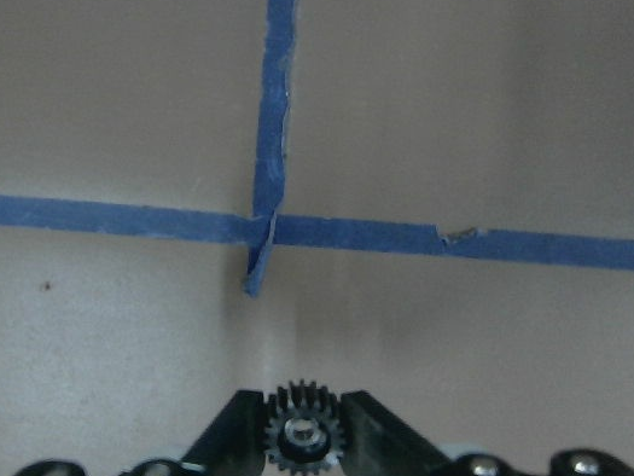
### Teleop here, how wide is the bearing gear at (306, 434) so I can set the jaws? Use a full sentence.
Edge to edge, the bearing gear at (306, 434) spans 1.8 cm.

